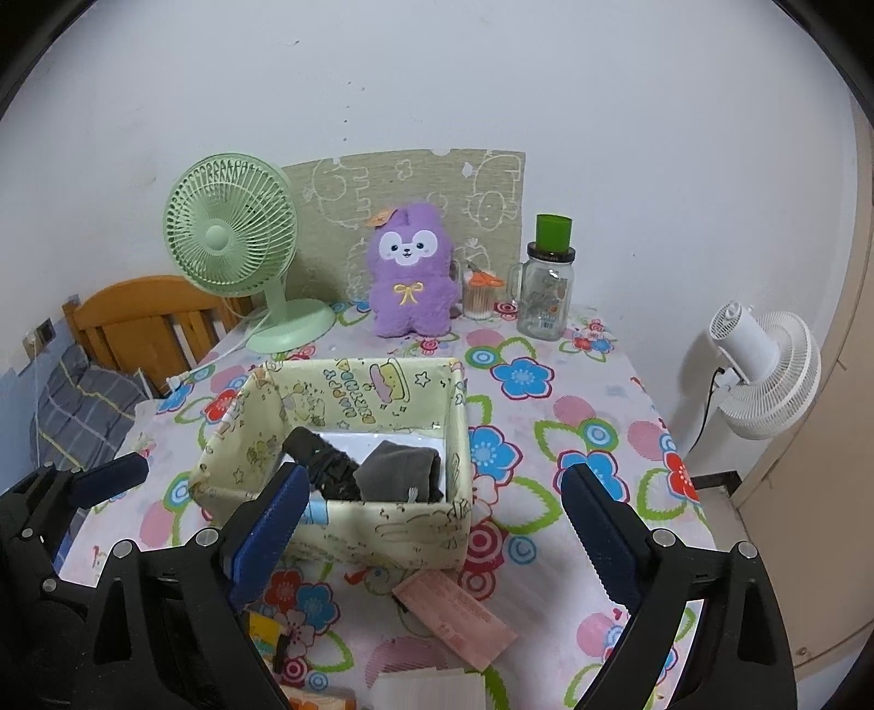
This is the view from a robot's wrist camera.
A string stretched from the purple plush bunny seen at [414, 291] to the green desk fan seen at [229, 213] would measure 29.0 cm.
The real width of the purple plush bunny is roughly 12.2 cm.
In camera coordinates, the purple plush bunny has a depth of 48.7 cm.
